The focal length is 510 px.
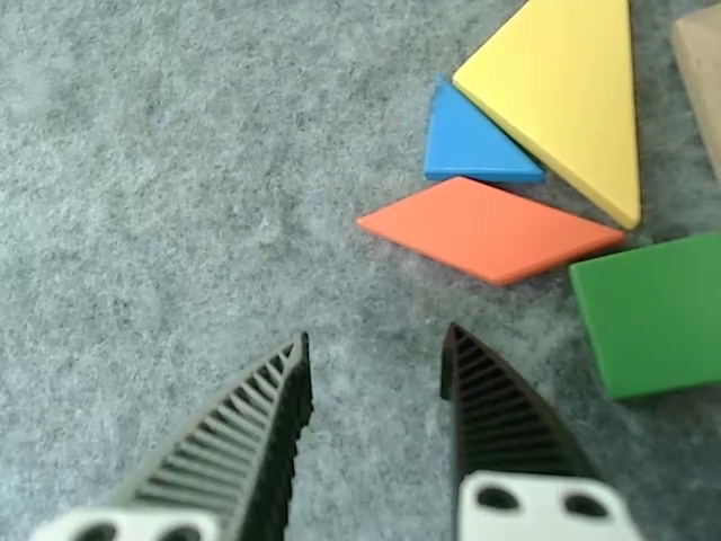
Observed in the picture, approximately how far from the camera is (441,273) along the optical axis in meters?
0.148

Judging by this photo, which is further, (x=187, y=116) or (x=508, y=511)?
(x=187, y=116)

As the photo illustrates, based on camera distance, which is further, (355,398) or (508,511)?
(355,398)

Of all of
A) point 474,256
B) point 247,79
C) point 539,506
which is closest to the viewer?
point 539,506

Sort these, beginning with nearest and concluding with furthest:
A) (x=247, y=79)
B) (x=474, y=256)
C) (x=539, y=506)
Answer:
(x=539, y=506)
(x=474, y=256)
(x=247, y=79)

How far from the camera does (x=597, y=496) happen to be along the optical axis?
0.241ft

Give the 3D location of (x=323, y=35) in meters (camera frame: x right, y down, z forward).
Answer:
(-0.009, -0.079, 0.176)

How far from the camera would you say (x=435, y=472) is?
140 mm

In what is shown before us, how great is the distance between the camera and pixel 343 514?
145mm

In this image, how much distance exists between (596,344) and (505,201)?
41 millimetres

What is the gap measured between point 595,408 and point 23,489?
191 mm

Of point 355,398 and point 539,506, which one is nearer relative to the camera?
point 539,506

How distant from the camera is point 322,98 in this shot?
171 mm

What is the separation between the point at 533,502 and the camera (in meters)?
0.073

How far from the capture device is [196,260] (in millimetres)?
176

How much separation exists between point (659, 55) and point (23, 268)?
0.739 feet

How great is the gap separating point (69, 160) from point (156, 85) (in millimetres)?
46

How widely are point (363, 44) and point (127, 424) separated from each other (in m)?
0.149

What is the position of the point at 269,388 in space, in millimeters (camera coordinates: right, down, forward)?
(-17, 25, 105)

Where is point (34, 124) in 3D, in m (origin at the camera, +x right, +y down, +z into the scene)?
(-0.130, -0.059, 0.211)

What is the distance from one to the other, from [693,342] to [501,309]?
0.145 feet

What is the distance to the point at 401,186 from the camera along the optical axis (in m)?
0.157

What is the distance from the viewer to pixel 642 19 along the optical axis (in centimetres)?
13.7
